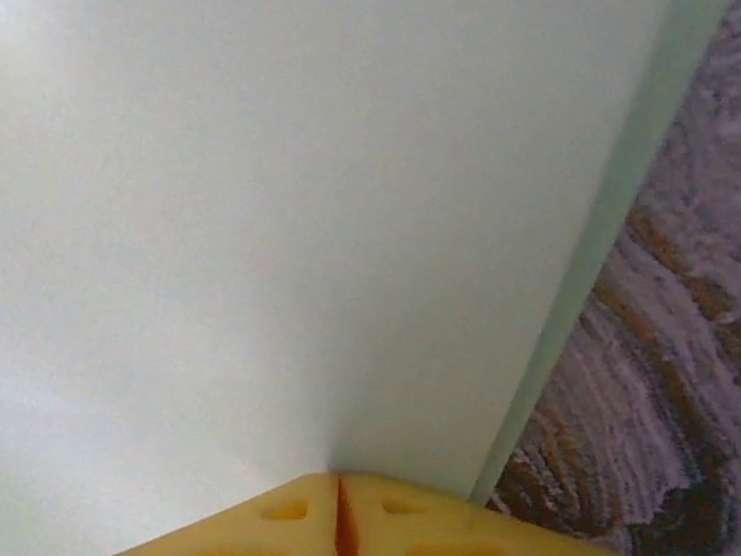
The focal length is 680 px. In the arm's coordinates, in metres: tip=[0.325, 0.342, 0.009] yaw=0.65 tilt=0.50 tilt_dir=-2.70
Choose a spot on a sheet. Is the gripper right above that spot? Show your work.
Sheet: at (278, 143)
Going straight down, the gripper lands at: (357, 504)
Offset right in the picture ~ -0.007 m
Offset up in the picture ~ 0.050 m
Picture right, in the arm's axes = (cos(yaw), sin(yaw)) = (cos(0.65), sin(0.65)) = (0.796, 0.605)
Picture up, in the arm's axes = (-sin(yaw), cos(yaw)) = (-0.605, 0.796)
Move = offset right * picture right + offset up * picture up = -0.007 * (0.796, 0.605) + 0.050 * (-0.605, 0.796) = (-0.036, 0.036) m
Goal = tip + move = (0.325, 0.342) + (-0.036, 0.036) = (0.289, 0.378) m
Distance to move = sqrt((-0.036)**2 + 0.036**2) = 0.051 m
Lined up (within 0.02 m)? 0.051 >= 0.02, so no
